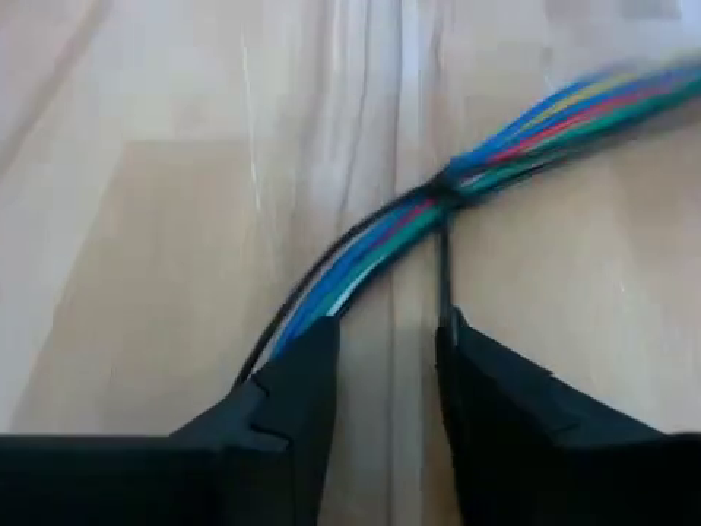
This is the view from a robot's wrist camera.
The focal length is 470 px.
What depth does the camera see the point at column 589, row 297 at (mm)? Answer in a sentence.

It's roughly 110mm from the lens.

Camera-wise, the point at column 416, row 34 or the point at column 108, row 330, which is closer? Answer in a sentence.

It's the point at column 108, row 330.

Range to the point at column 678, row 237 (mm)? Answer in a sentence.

The camera is 116mm from the point at column 678, row 237.

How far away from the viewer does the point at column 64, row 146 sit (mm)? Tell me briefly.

Approximately 149mm.

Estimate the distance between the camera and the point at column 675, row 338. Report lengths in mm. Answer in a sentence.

It's about 103mm away.

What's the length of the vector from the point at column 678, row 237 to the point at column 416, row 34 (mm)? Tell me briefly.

approx 103mm

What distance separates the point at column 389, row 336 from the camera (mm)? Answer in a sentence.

I'd say 109mm.

